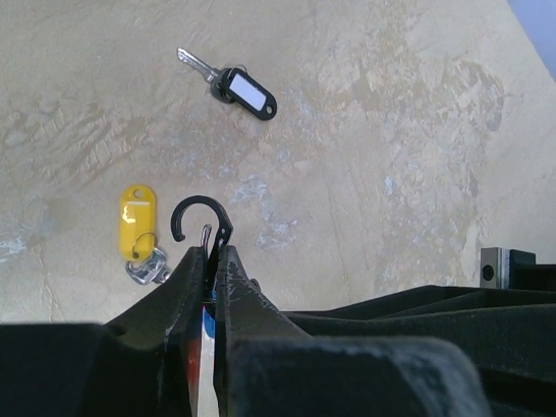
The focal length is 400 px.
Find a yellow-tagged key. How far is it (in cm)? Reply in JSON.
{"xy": [139, 197], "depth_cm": 25.7}
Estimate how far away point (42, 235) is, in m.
0.238
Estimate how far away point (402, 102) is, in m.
0.343
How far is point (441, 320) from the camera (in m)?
0.110
